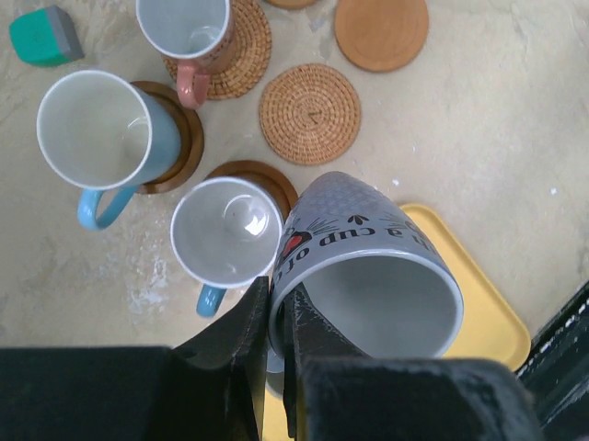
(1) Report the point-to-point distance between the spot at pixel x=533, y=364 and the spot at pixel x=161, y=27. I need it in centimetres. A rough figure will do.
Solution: ~49 centimetres.
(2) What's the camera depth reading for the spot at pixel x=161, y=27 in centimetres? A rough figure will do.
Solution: ~28 centimetres.
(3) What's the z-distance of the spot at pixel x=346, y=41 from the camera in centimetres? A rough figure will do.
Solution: ~34 centimetres.
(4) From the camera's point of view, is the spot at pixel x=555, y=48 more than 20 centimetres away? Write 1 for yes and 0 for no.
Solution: 1
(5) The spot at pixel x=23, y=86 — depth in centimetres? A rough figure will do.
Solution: ~35 centimetres.
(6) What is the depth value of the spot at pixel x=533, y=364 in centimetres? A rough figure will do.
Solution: ~39 centimetres.
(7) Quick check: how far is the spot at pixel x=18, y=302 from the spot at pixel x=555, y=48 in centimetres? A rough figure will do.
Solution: ~62 centimetres.
